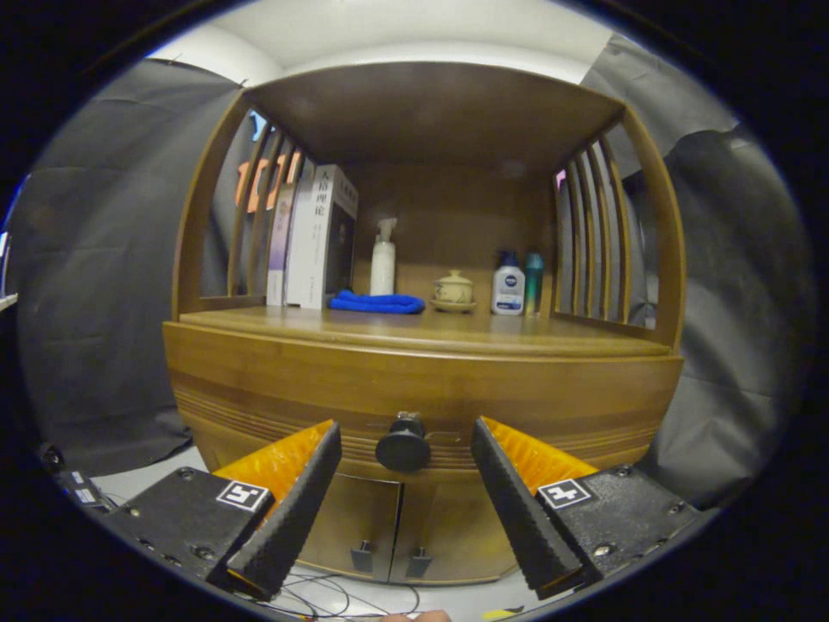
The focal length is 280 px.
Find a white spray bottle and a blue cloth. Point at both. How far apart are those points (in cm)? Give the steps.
White spray bottle: pixel (382, 269), depth: about 50.0 cm
Blue cloth: pixel (394, 303), depth: about 41.0 cm
Gap in the image plane: about 8.1 cm
Depth gap = 50.0 - 41.0 = 9.0 cm
Total distance = sqrt(gap in the image plane^2 + depth gap^2) = sqrt(8.1^2 + 9.0^2) = 12.1 cm
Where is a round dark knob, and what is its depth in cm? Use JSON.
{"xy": [401, 446], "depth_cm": 16.2}
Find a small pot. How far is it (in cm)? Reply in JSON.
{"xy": [452, 286], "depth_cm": 46.6}
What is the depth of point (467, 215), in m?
0.52
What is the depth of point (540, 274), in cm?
50.0
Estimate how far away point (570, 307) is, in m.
0.45
